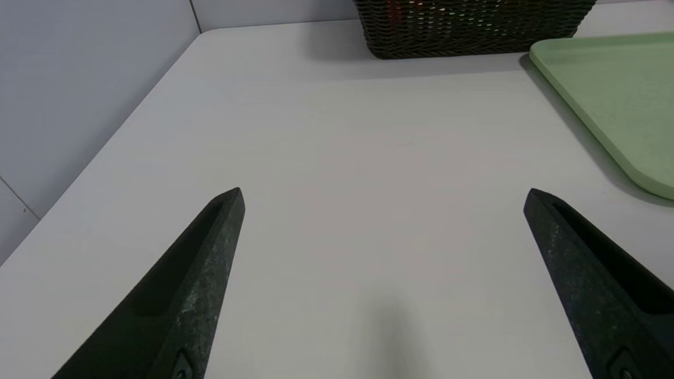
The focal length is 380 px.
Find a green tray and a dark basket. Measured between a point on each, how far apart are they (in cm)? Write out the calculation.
Green tray: pixel (641, 83), depth ≈ 35.9 cm
Dark basket: pixel (415, 28), depth ≈ 41.2 cm
Gap across the image ≈ 22.3 cm
Depth gap = 41.2 - 35.9 = 5.3 cm
Total distance = √(gap across the image² + depth gap²) = √(22.3² + 5.3²) = 22.9 cm
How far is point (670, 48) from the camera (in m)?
0.41
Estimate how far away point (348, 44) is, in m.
0.49
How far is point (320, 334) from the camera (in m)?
0.20
